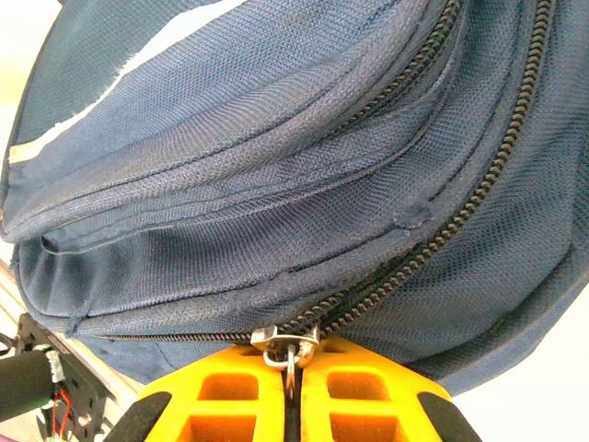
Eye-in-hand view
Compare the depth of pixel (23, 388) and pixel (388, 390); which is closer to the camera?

Going with pixel (388, 390).

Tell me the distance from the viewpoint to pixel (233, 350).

Roughly 3.1 in.

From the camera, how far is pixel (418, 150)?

I'd estimate 3.4 in.

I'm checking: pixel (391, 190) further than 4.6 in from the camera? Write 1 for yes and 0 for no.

0

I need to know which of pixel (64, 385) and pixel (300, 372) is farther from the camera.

Pixel (64, 385) sits farther back.

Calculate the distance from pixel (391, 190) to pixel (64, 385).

About 18.1 in.

